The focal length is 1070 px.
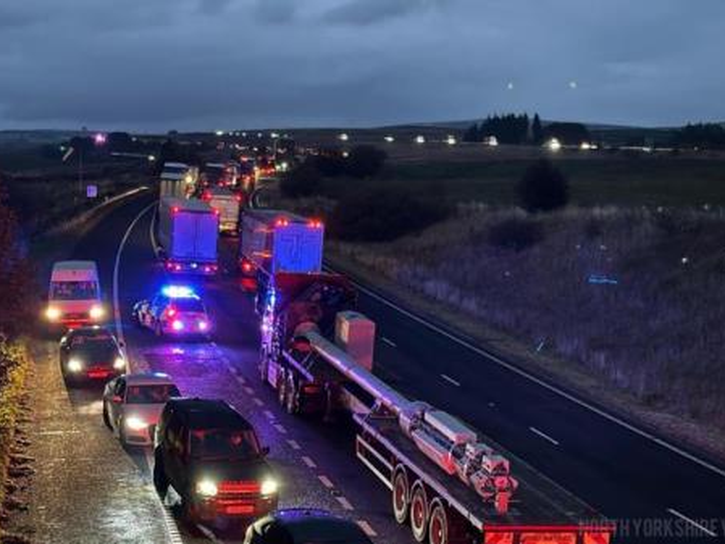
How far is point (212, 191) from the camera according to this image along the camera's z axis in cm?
7098

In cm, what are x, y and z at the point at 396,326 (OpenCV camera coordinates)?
(139, 225, 4373)

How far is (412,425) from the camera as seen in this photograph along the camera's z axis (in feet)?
60.6

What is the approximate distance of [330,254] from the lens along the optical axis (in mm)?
70894

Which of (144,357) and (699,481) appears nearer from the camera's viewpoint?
(699,481)

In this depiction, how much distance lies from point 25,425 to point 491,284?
39.4 meters

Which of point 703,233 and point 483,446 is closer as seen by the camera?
point 483,446

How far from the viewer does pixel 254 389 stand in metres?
30.4

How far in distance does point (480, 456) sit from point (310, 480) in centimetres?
669

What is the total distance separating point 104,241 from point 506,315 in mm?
33065

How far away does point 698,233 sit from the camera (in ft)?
197

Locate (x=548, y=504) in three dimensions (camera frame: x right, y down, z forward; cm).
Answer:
(262, 328, 1501)

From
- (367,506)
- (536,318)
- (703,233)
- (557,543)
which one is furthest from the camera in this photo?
(703,233)

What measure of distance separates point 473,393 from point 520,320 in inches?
632

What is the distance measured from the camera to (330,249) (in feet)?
244

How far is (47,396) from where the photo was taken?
94.5ft

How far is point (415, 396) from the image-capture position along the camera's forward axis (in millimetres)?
30252

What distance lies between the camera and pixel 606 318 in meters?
48.0

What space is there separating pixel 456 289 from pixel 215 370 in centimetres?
2467

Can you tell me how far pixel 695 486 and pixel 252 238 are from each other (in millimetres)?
33129

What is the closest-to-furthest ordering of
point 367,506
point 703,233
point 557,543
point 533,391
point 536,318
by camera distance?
point 557,543
point 367,506
point 533,391
point 536,318
point 703,233

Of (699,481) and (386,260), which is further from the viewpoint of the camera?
(386,260)

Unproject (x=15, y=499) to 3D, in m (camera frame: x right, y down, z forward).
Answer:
(-6.17, 4.05, 19.15)
